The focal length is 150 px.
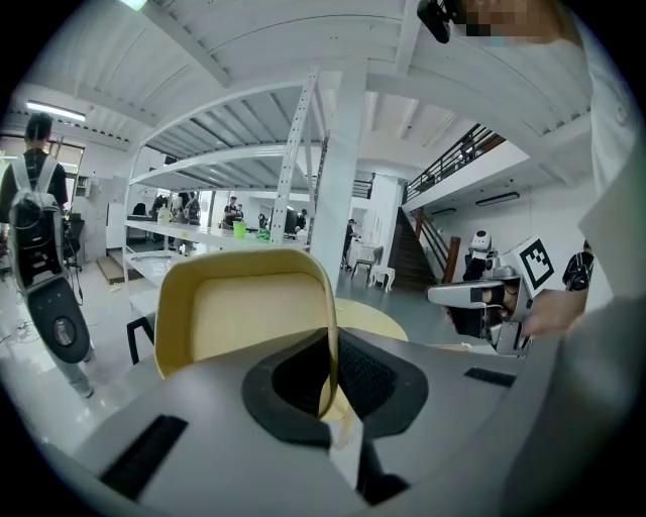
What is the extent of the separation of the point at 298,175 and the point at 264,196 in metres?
4.80

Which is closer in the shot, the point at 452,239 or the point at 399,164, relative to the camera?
the point at 452,239

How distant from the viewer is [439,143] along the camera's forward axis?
13.371 feet

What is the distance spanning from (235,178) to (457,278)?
4.94 metres

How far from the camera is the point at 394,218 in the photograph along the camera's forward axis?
9.149 feet

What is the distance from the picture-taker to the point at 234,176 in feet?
3.04

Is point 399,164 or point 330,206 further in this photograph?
point 399,164

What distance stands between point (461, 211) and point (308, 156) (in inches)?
189.22

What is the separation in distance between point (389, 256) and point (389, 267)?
0.663 feet

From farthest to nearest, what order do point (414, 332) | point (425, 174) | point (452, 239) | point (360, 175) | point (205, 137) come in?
point (360, 175) > point (425, 174) > point (452, 239) > point (414, 332) > point (205, 137)

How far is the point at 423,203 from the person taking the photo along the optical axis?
4174mm

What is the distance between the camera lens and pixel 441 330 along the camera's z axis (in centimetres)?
141.5

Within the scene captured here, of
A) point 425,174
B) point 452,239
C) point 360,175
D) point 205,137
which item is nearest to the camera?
point 205,137

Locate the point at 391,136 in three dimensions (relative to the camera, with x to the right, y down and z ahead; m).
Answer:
(2.603, -4.660, 4.811)

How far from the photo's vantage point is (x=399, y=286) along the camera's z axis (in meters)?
2.91

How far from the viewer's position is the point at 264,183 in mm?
1109

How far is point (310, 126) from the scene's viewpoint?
0.90m

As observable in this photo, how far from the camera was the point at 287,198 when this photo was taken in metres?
0.58

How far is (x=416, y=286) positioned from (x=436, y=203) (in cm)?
276.4

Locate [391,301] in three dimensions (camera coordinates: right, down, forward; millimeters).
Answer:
(1042, 730, 2229)

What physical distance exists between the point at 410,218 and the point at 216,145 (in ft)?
19.86

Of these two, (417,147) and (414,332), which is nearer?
(414,332)

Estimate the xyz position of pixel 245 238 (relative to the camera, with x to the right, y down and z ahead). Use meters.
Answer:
(-0.406, -0.084, 0.728)
